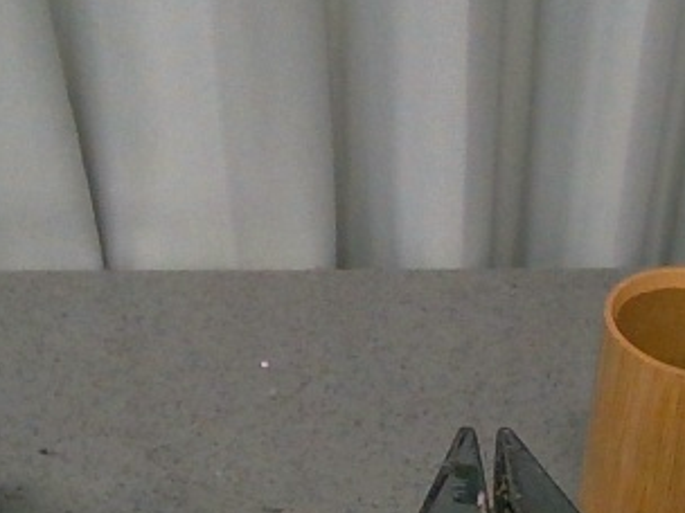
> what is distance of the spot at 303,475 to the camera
~47.6 centimetres
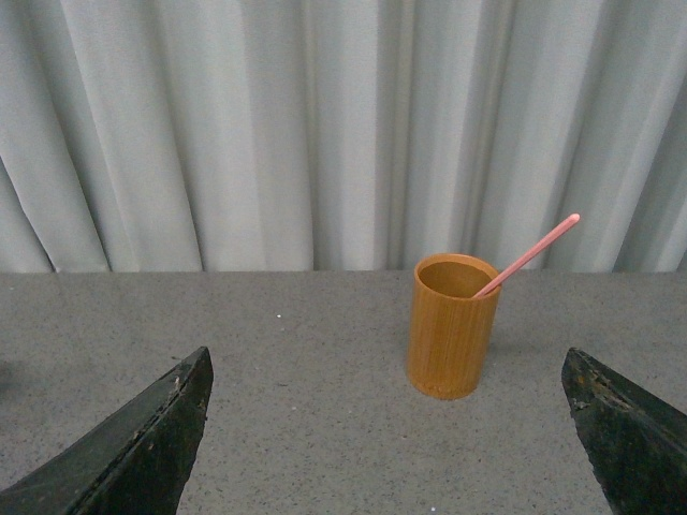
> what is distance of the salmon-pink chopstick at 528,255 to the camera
~35.5 centimetres
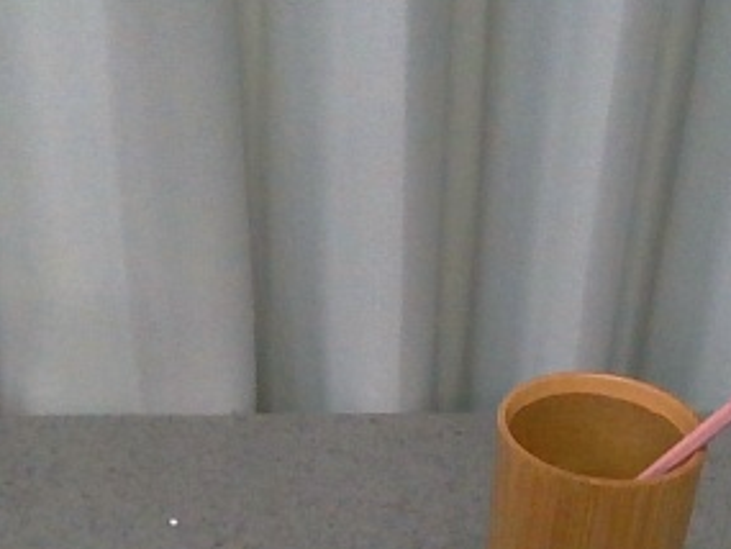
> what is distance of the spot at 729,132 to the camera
~62.2 centimetres
